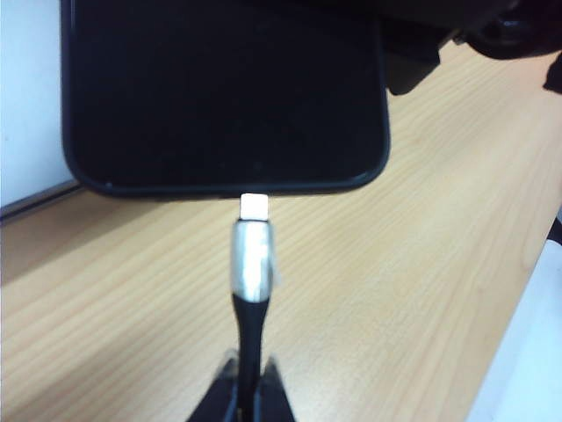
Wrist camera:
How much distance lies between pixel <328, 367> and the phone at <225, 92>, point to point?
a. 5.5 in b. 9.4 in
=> a
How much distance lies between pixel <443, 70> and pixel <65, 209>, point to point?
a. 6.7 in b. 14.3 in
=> b
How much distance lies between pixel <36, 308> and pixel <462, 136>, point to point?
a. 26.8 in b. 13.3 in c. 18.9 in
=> b
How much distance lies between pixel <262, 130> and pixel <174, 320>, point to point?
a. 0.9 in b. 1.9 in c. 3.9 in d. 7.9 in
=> c
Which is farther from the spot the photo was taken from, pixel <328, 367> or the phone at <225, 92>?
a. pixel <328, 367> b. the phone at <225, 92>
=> a
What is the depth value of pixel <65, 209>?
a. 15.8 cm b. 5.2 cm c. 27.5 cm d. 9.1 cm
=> a
